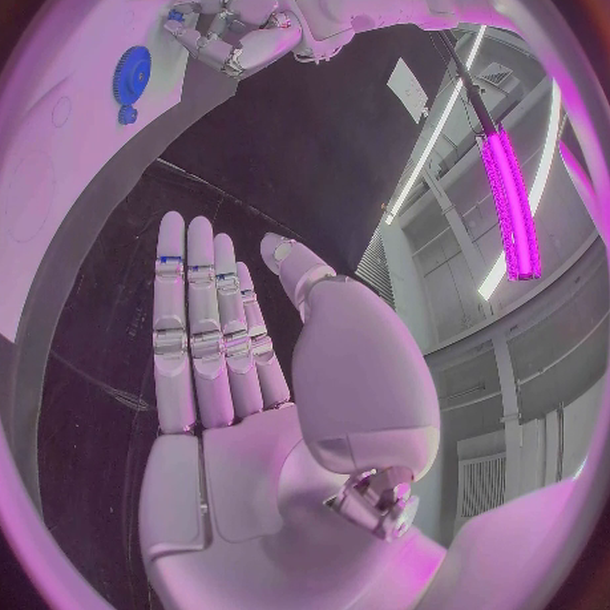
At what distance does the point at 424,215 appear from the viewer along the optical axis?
8.672 ft

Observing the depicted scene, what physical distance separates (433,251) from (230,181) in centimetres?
312.9

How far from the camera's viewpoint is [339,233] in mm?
1040

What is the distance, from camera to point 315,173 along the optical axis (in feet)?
2.711

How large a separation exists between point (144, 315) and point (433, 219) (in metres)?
3.646

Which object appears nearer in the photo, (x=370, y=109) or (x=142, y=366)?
(x=142, y=366)

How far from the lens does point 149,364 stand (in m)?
0.470

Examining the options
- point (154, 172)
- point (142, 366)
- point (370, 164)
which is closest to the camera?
point (142, 366)

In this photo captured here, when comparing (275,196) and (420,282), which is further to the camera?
(420,282)

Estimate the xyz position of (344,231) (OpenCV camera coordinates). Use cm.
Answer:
(24.4, -35.4, 104.3)

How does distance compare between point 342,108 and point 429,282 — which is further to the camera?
point 429,282

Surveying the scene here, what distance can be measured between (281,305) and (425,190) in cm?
332.1

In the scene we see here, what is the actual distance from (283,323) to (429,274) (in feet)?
9.496

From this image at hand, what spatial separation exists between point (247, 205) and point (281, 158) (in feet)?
0.825

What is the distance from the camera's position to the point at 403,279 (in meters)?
2.132

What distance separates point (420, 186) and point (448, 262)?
4.025 ft

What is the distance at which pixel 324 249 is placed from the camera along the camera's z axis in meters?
1.073

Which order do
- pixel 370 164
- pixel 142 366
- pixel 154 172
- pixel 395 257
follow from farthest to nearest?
pixel 395 257
pixel 370 164
pixel 154 172
pixel 142 366

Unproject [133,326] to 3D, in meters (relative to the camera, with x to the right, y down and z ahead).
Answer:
(-0.605, 0.064, 0.456)

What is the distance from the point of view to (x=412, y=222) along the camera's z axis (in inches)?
112.83

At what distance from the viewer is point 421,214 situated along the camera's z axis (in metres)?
2.689

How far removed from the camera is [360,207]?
983mm

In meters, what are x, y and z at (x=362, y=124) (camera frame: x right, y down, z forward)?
(0.308, -0.749, 0.727)
